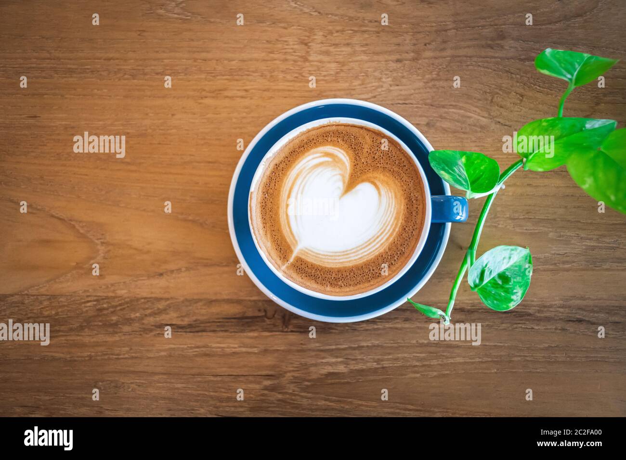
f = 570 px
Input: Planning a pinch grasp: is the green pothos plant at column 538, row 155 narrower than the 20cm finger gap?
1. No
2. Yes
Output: 2
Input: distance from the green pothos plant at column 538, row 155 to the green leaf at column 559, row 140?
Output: 1.4cm
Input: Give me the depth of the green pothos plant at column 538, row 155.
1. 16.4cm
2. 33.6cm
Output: 2
